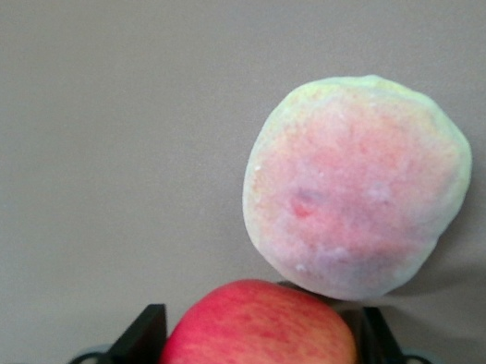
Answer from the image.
[request] If the column index for the fruit at [258, 344] were accidentally copied from the peach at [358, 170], would it be too large or too small, with columns numbered left to right?
[reply] Too large
[request] To drag the peach away from the fruit at [258, 344], should I pull it leftward in the picture?
[reply] No
[request] If you pan a magnifier downward starting at the photo's top edge, which of the fruit at [258, 344] or the peach does it pass over first?
[reply] The peach
